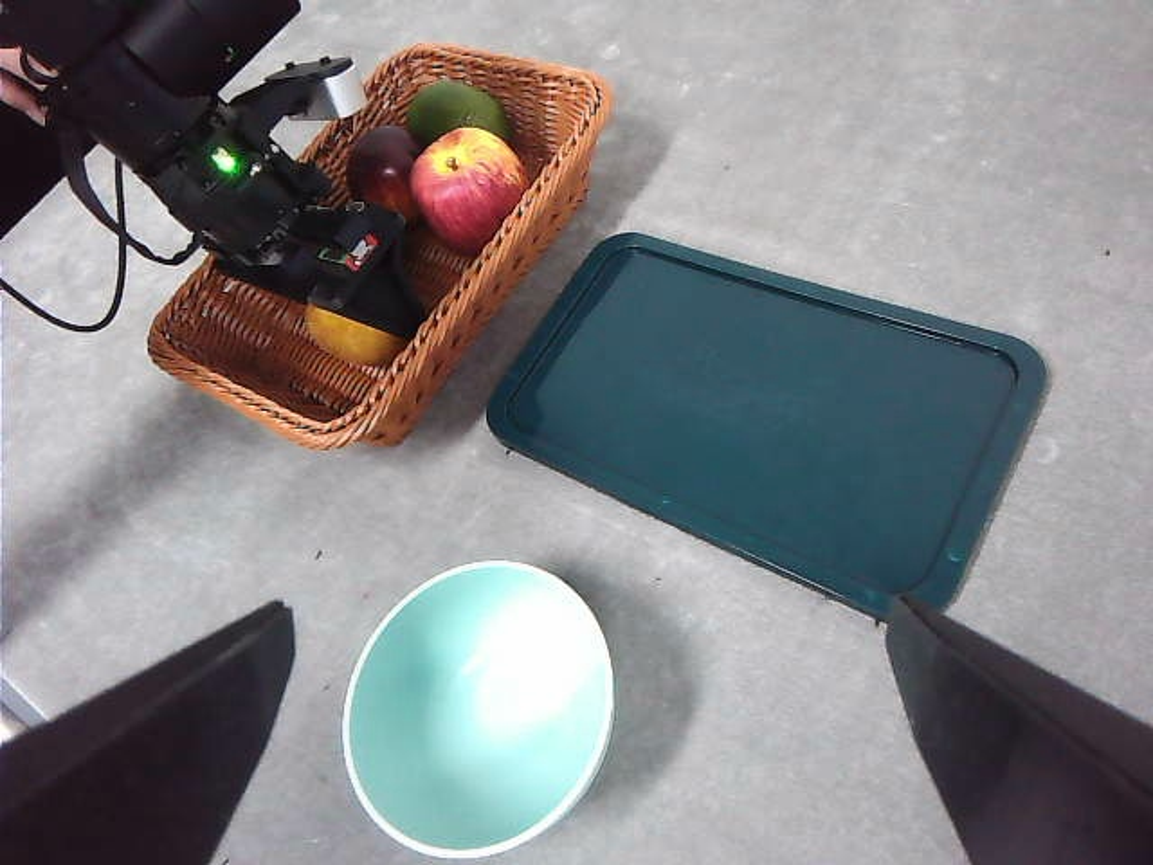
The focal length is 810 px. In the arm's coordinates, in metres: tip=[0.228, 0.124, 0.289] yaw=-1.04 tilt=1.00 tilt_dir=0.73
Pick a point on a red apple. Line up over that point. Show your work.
Red apple: at (469, 182)
Going straight down, the gripper lands at: (779, 859)
Offset right in the picture ≈ -0.129 m
Offset up in the picture ≈ 0.347 m
Picture right, in the arm's axes = (cos(yaw), sin(yaw)) = (cos(-1.04), sin(-1.04)) = (0.506, -0.862)
Picture up, in the arm's axes = (-sin(yaw), cos(yaw)) = (0.862, 0.506)
Move = offset right * picture right + offset up * picture up = -0.129 * (0.506, -0.862) + 0.347 * (0.862, 0.506) = (0.234, 0.287) m
Target = tip + move = (0.228, 0.124) + (0.234, 0.287) = (0.462, 0.411) m
Distance to move = sqrt(0.234^2 + 0.287^2) = 0.370 m
Lined up before moving (within 0.02 m)? 0.370 >= 0.02, so no
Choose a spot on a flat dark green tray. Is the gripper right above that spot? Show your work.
Flat dark green tray: at (777, 415)
Going straight down, the gripper lands at: (779, 859)
Offset right in the picture ≈ 0.025 m
Offset up in the picture ≈ 0.207 m
Picture right, in the arm's axes = (cos(yaw), sin(yaw)) = (cos(-1.04), sin(-1.04)) = (0.506, -0.862)
Picture up, in the arm's axes = (-sin(yaw), cos(yaw)) = (0.862, 0.506)
Move = offset right * picture right + offset up * picture up = 0.025 * (0.506, -0.862) + 0.207 * (0.862, 0.506) = (0.191, 0.083) m
Target = tip + move = (0.228, 0.124) + (0.191, 0.083) = (0.419, 0.207) m
Distance to move = sqrt(0.191^2 + 0.083^2) = 0.208 m
Lined up (within 0.02 m)? 0.208 >= 0.02, so no
